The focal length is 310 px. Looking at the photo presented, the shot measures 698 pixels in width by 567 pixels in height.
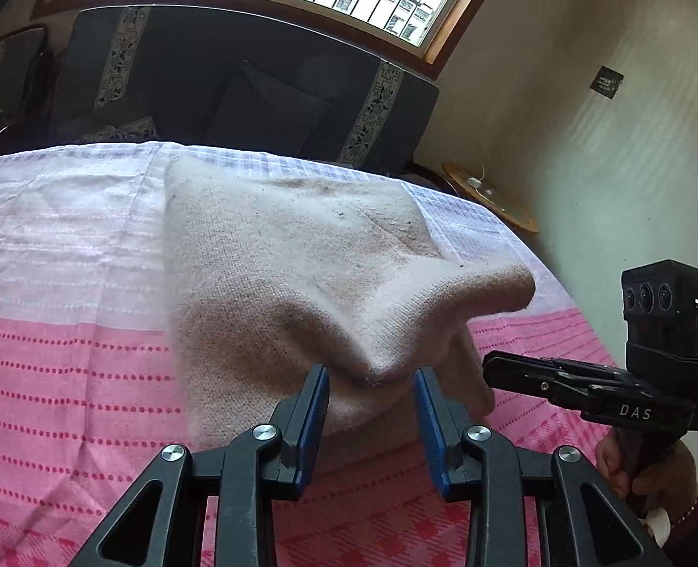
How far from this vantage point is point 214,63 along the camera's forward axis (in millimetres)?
789

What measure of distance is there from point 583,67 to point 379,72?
1300mm

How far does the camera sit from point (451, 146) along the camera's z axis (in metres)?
1.57

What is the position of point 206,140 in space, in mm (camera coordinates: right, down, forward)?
(-496, -491, 910)

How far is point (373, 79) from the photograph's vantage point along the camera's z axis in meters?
1.04

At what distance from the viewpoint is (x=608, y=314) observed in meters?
1.10

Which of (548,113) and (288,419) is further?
(548,113)

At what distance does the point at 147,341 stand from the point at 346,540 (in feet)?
0.54

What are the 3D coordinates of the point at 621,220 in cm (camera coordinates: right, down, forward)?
(129.3, -32.1, 103.9)

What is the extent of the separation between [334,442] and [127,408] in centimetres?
11.9

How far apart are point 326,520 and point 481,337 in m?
0.24

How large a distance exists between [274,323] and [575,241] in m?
1.66

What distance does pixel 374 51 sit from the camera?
43.46 inches

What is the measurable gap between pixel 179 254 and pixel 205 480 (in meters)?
0.13

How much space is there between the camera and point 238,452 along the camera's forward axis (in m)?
0.07

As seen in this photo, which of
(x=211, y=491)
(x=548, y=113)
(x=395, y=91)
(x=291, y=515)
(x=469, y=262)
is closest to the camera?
(x=211, y=491)

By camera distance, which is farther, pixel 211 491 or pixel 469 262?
pixel 469 262

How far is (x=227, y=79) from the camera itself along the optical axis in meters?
0.84

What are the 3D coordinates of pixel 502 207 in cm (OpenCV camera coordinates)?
(64.2, -32.8, 117.4)

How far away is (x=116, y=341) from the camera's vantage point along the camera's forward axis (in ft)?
0.49

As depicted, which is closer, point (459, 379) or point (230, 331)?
point (230, 331)

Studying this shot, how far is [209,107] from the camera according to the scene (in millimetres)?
877

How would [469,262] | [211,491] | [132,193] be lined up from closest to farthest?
[211,491] < [132,193] < [469,262]
